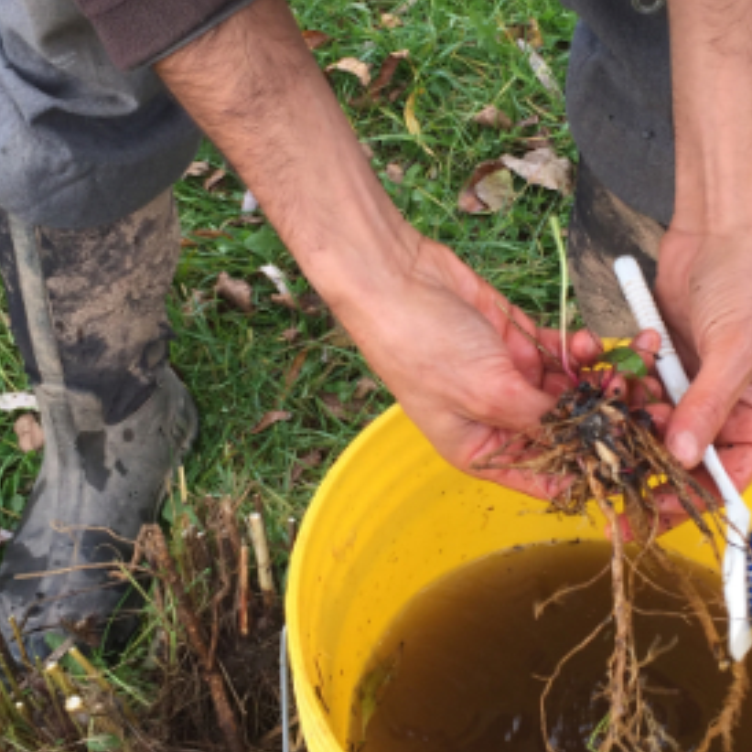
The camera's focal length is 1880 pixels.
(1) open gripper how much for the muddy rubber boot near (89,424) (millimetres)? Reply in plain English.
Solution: The width across the muddy rubber boot near (89,424) works out to 100 mm.
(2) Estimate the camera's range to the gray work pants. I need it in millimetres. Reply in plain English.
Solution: Seen from the camera, the gray work pants lie at a depth of 1079 mm.
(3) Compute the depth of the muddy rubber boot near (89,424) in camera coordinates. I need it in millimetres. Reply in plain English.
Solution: The distance between the camera and the muddy rubber boot near (89,424) comes out to 1223 mm.
